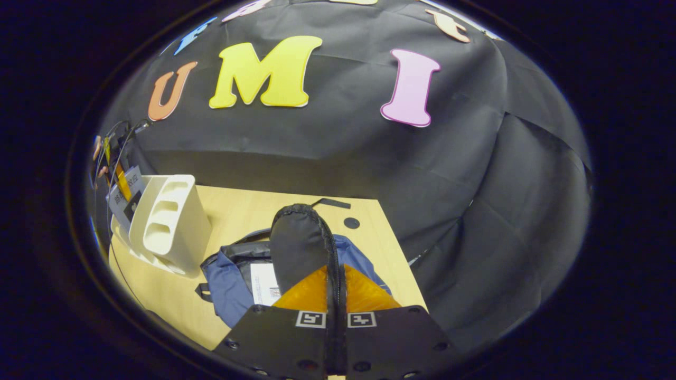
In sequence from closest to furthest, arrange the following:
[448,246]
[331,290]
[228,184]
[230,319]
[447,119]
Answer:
[331,290] < [230,319] < [447,119] < [228,184] < [448,246]

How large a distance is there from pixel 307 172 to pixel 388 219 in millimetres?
405

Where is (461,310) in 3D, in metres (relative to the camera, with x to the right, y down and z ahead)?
(0.581, 0.540, 0.488)

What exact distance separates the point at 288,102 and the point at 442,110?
482 mm

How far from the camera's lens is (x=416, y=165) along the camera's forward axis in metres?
0.553

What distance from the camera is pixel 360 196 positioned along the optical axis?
68.3cm

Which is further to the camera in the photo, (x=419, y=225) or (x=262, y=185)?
(x=419, y=225)

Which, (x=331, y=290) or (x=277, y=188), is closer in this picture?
(x=331, y=290)

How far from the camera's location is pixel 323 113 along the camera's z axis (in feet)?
1.432

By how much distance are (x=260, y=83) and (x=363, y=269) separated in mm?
648

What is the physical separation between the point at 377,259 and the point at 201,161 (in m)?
0.746

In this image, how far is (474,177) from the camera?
1.758ft

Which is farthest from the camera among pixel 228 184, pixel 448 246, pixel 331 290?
pixel 448 246

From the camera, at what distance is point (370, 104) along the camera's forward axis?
41.3cm

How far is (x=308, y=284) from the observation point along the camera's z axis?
0.107 metres

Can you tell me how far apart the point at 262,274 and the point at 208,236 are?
23.9 centimetres

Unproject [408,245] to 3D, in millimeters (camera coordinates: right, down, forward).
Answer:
(374, 220, 806)

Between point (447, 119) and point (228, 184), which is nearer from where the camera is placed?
point (447, 119)

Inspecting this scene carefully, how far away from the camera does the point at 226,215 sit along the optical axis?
1.676 ft

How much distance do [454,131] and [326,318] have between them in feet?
2.188

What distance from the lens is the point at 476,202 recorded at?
0.555 meters

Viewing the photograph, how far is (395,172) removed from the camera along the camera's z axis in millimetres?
583

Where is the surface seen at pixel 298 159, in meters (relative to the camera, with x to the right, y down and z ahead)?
(-0.115, -0.174, 0.534)
